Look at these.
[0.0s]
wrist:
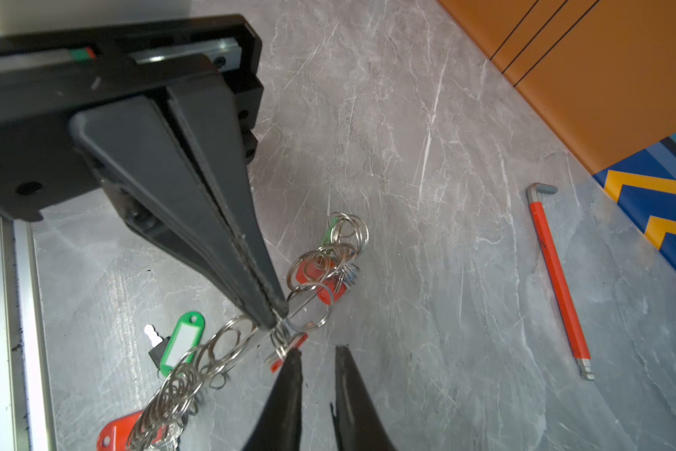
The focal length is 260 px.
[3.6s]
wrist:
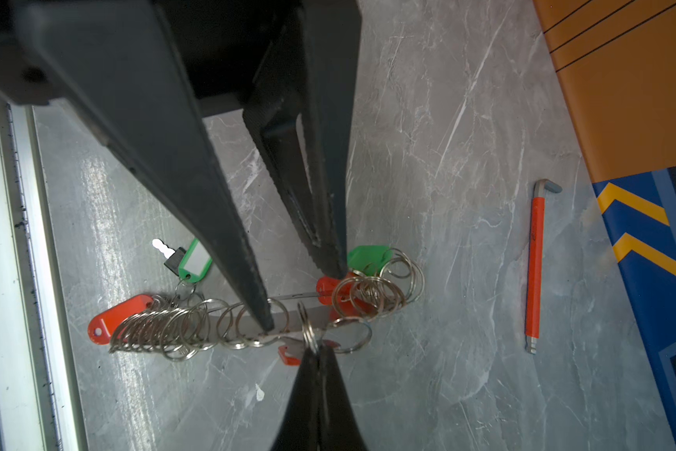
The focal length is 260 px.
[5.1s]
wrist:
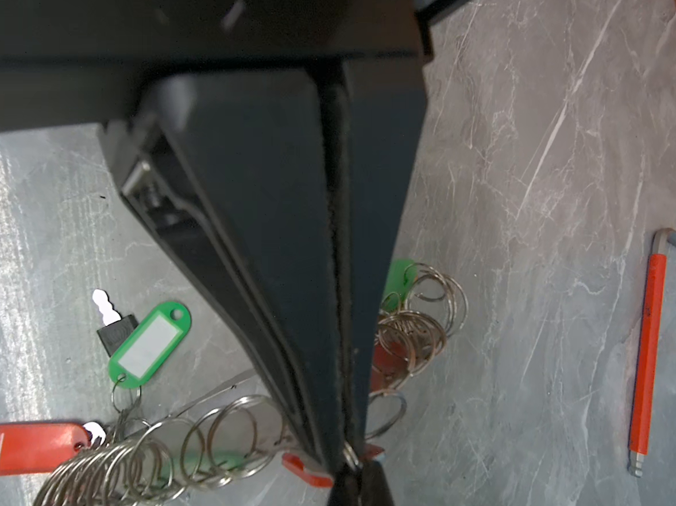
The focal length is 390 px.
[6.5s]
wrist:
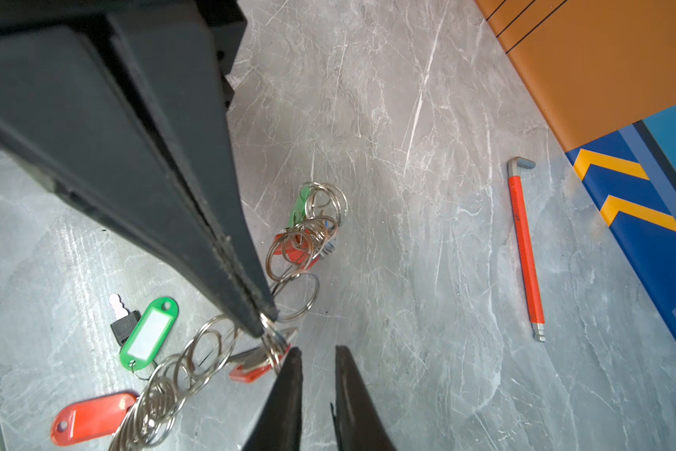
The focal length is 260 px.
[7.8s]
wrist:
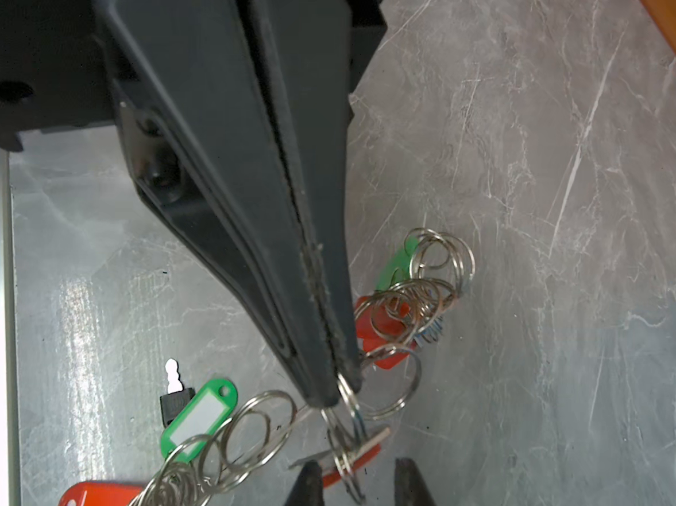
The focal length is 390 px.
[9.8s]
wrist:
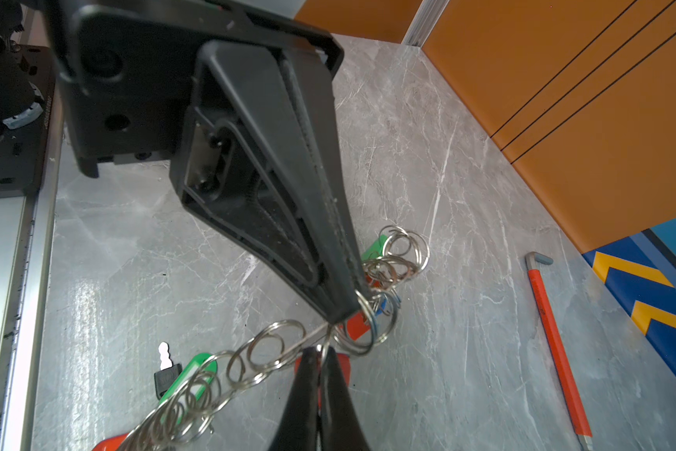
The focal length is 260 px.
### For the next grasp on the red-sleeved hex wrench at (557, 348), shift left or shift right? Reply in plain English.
Going by the photo, right.

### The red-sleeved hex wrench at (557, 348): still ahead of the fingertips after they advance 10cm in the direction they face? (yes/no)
yes

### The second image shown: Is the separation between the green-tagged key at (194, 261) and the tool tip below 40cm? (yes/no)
yes

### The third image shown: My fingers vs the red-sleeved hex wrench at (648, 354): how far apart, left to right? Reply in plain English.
It comes to 27.5cm right.

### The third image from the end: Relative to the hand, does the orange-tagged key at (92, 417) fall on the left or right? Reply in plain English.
It's left for the orange-tagged key at (92, 417).

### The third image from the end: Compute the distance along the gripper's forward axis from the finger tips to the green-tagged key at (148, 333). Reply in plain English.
Approx. 7.6cm.

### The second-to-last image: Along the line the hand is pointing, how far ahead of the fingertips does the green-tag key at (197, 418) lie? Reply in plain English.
Around 9.8cm forward.

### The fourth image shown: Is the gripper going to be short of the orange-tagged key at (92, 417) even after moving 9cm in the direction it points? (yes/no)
no

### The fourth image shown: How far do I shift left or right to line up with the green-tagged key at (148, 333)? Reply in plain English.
About 12.4cm left.

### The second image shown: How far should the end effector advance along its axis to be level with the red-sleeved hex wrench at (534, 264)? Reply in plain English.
22.0cm forward.

